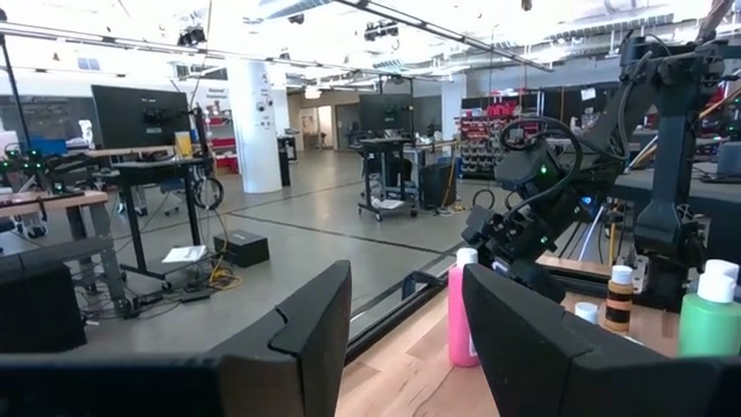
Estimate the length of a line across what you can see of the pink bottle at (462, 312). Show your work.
Real size: about 15.0 cm
Opposite edges: (462, 248), (463, 366)
Size in pixels = sqrt((463 - 462)^2 + (366 - 248)^2) = 118 px
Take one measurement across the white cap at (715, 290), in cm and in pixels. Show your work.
Real size: about 3.0 cm
Opposite edges: (714, 302), (719, 273)
Size in pixels = sqrt((719 - 714)^2 + (302 - 273)^2) = 29 px
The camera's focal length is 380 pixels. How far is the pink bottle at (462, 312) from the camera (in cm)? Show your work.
Depth = focal length * real size / size in pixels = 380 * 15.0 / 118 = 48.3 cm
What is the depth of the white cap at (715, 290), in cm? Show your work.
Depth = focal length * real size / size in pixels = 380 * 3.0 / 29 = 39.3 cm
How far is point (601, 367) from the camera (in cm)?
5.3
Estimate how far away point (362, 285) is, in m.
2.512
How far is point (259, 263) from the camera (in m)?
3.068
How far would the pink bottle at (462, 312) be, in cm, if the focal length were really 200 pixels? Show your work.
Depth = focal length * real size / size in pixels = 200 * 15.0 / 118 = 25.4 cm
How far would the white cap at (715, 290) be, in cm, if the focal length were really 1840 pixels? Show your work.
Depth = focal length * real size / size in pixels = 1840 * 3.0 / 29 = 190.3 cm
